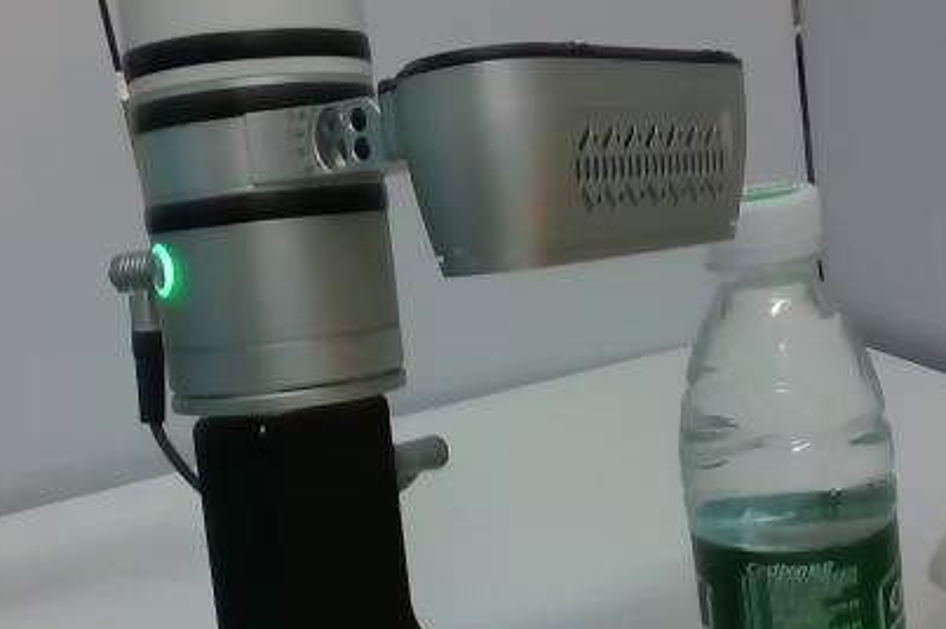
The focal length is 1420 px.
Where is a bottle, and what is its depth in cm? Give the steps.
Location: (787, 442)
Endpoints: (686, 501), (894, 486)
Size in pixels = √((894 - 686)² + (501 - 486)²) = 209 px
Real size ≈ 5.7 cm
Depth = focal length · real size / size in pixels = 1420 · 5.7 / 209 = 38.7 cm
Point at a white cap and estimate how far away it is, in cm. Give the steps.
Location: (775, 224)
Endpoints: (759, 185), (769, 264)
Size in pixels = √((769 - 759)² + (264 - 185)²) = 80 px
Real size ≈ 2.2 cm
Depth = focal length · real size / size in pixels = 1420 · 2.2 / 80 = 39.1 cm
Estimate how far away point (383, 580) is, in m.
0.322
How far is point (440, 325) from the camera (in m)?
0.859
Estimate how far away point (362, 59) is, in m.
0.308
